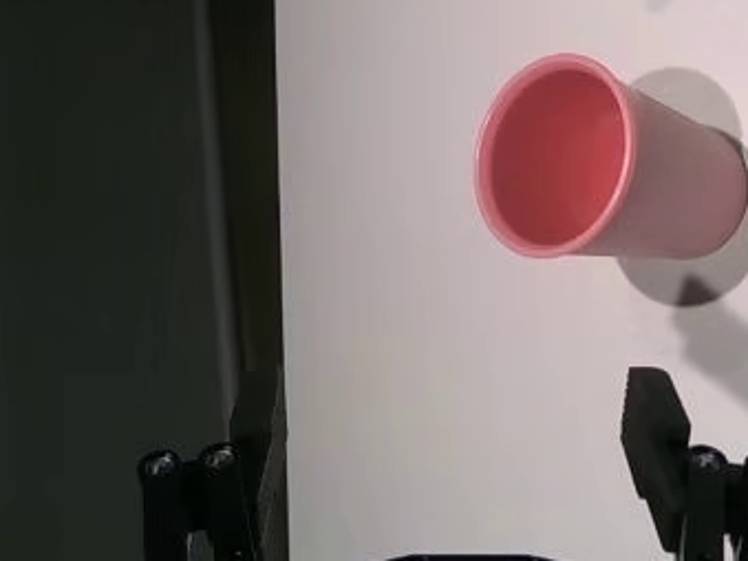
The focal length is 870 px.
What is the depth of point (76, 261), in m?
0.977
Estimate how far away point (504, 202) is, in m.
0.305
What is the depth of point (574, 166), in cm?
32.6
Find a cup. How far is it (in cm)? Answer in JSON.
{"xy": [590, 168], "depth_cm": 32.9}
